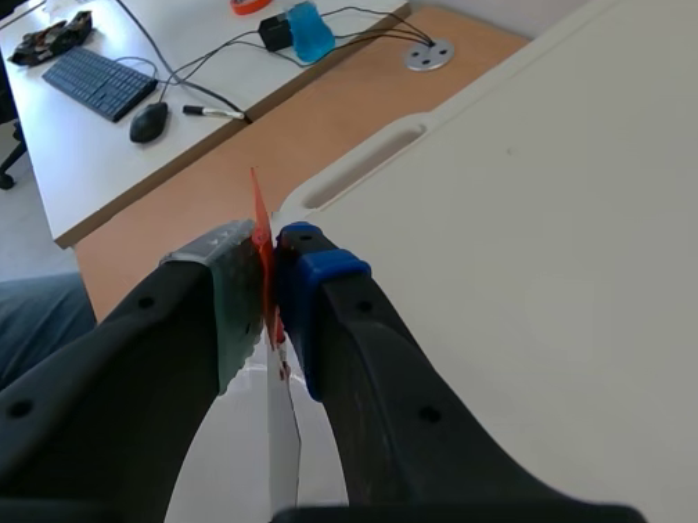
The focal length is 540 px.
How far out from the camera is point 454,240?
31.7 cm

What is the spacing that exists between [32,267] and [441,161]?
78.62 inches

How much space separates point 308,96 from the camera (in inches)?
32.82

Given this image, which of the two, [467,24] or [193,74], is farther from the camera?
[193,74]

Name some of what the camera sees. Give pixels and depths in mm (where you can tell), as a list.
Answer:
- orange handle (258,224)
- table (565,220): 302 mm
- metal plate (284,448)

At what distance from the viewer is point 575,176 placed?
1.040ft

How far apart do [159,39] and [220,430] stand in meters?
1.102

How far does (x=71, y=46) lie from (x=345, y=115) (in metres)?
0.845

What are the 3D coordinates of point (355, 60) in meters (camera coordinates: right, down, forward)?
(0.010, -0.323, 0.852)

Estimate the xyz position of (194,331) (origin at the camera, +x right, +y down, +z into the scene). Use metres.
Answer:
(-0.027, 0.012, 0.095)

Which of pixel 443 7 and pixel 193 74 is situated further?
pixel 193 74

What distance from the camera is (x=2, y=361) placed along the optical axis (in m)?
0.917

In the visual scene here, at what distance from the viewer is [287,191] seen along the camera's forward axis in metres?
0.716

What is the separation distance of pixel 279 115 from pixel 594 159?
1.936ft

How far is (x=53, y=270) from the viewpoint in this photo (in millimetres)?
1879

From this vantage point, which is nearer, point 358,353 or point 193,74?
point 358,353

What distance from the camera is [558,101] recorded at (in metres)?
0.355

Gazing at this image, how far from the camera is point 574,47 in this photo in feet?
1.245
